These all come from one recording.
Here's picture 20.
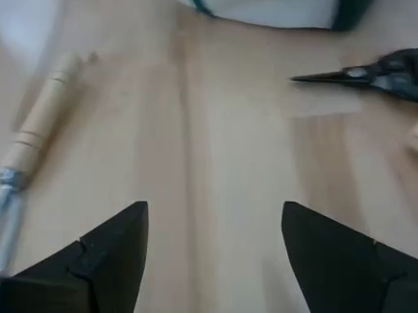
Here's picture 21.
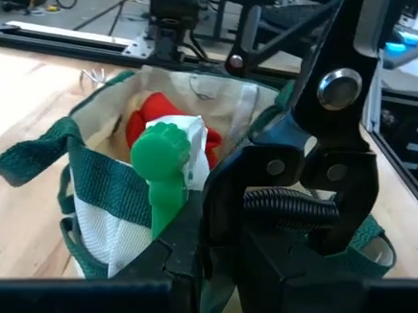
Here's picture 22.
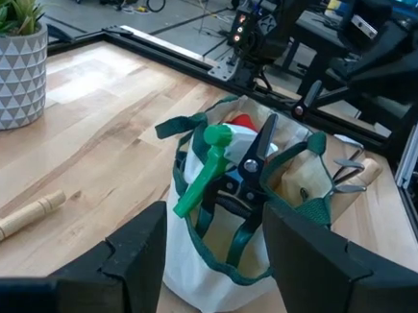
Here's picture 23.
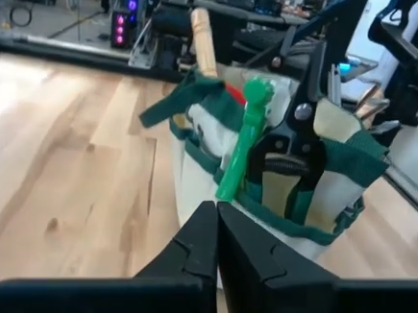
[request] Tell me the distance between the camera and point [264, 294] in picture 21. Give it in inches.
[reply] 2.7 in.
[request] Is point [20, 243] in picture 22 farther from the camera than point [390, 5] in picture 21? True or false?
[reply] True.
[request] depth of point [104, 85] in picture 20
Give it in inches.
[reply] 8.6 in.
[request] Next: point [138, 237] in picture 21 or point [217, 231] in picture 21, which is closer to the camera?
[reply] Point [217, 231] in picture 21.
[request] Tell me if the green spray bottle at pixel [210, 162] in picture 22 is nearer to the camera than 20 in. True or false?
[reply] True.
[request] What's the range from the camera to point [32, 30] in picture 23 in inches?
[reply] 170.1 in.
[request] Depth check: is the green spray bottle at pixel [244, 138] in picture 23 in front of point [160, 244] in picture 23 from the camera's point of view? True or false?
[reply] True.
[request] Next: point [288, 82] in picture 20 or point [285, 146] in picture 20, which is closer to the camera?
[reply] Point [285, 146] in picture 20.
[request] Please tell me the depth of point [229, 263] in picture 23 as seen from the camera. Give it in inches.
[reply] 3.3 in.
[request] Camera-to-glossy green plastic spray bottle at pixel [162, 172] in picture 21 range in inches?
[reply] 3.7 in.
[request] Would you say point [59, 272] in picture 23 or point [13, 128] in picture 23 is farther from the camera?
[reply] Point [13, 128] in picture 23.
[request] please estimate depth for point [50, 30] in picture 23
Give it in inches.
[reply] 177.6 in.
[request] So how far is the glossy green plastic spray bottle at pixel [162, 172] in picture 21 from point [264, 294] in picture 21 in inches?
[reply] 1.8 in.
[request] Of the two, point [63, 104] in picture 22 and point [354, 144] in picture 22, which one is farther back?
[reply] Point [354, 144] in picture 22.
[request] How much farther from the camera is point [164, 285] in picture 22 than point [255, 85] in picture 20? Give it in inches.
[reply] 3.6 in.
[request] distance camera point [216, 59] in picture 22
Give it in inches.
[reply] 33.5 in.
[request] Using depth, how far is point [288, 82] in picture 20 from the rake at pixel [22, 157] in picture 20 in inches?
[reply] 6.5 in.
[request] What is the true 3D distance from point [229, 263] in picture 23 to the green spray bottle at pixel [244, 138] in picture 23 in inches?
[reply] 4.5 in.
